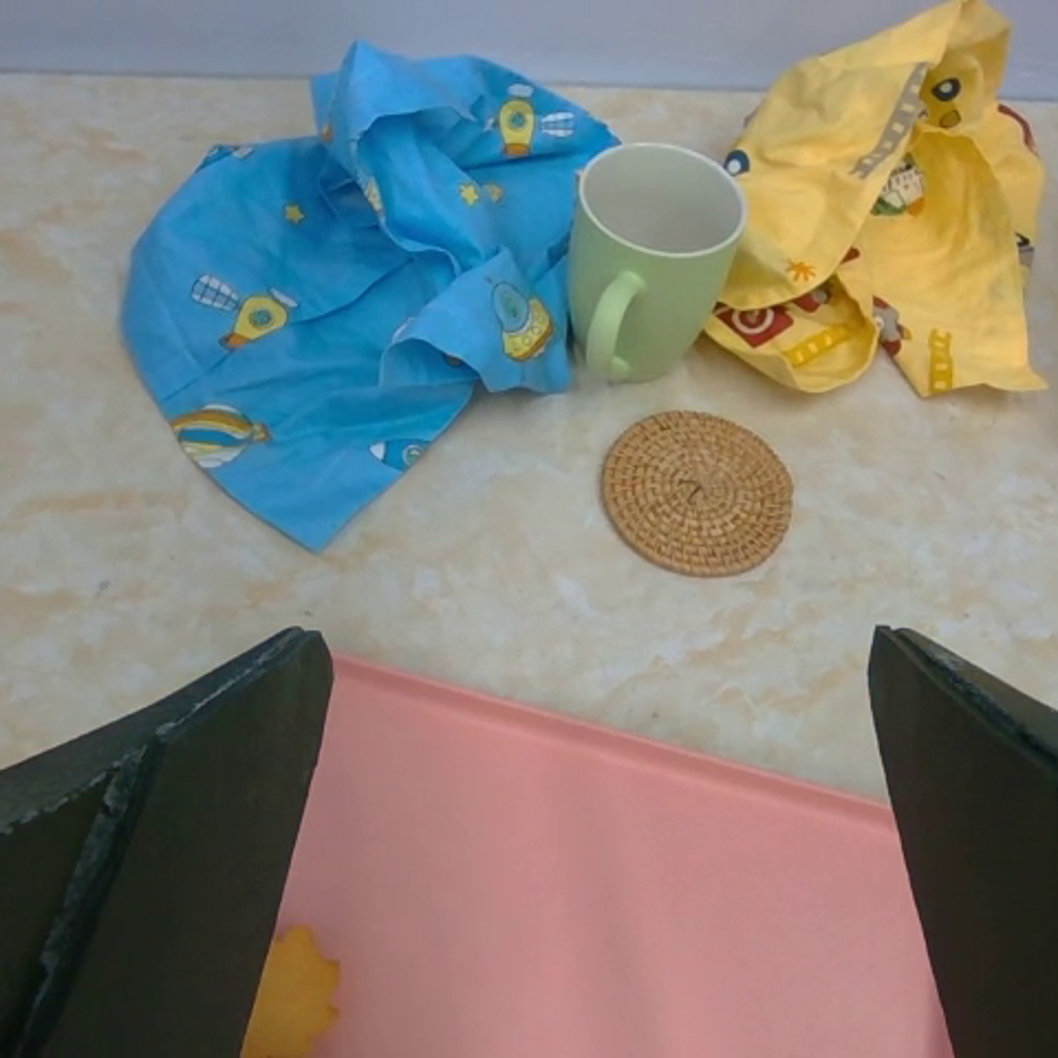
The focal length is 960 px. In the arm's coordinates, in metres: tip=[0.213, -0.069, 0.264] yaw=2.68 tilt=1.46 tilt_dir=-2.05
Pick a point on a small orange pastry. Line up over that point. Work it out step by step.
Small orange pastry: at (289, 1003)
Spot straight below the gripper: (505, 951)
Error right in the image ≈ -0.074 m
Error up in the image ≈ -0.022 m
Image right, in the arm's axes = (cos(yaw), sin(yaw)) = (cos(2.68), sin(2.68)) = (-0.895, 0.445)
Image up, in the arm's axes = (-sin(yaw), cos(yaw)) = (-0.445, -0.895)
Move = error right × image right + error up × image up = -0.074 × (-0.895, 0.445) + (-0.022) × (-0.445, -0.895) = (0.076, -0.013) m
Target = tip + move = (0.213, -0.069) + (0.076, -0.013) = (0.289, -0.082) m
Length of the move = √(0.076² + (-0.013)²) = 0.077 m
Lined up to begin with (within 0.02 m)? 0.077 ≥ 0.02, so no
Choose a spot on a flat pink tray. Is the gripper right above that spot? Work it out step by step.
Flat pink tray: at (638, 884)
Spot straight below the gripper: (505, 951)
Error right in the image ≈ 0.051 m
Error up in the image ≈ 0.025 m
Image right, in the arm's axes = (cos(yaw), sin(yaw)) = (cos(2.68), sin(2.68)) = (-0.895, 0.445)
Image up, in the arm's axes = (-sin(yaw), cos(yaw)) = (-0.445, -0.895)
Move = error right × image right + error up × image up = 0.051 × (-0.895, 0.445) + 0.025 × (-0.445, -0.895) = (-0.057, 0.000) m
Target = tip + move = (0.213, -0.069) + (-0.057, 0.000) = (0.156, -0.069) m
Length of the move = √((-0.057)² + 0.000²) = 0.057 m
Lined up (within 0.02 m)? 0.057 ≥ 0.02, so no
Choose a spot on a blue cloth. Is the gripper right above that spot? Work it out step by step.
Blue cloth: at (309, 331)
Spot straight below the gripper: (505, 951)
Error right in the image ≈ -0.117 m
Error up in the image ≈ 0.287 m
Image right, in the arm's axes = (cos(yaw), sin(yaw)) = (cos(2.68), sin(2.68)) = (-0.895, 0.445)
Image up, in the arm's axes = (-sin(yaw), cos(yaw)) = (-0.445, -0.895)
Move = error right × image right + error up × image up = -0.117 × (-0.895, 0.445) + 0.287 × (-0.445, -0.895) = (-0.023, -0.309) m
Target = tip + move = (0.213, -0.069) + (-0.023, -0.309) = (0.190, -0.378) m
Length of the move = √((-0.023)² + (-0.309)²) = 0.310 m
Lined up (within 0.02 m)? 0.310 ≥ 0.02, so no
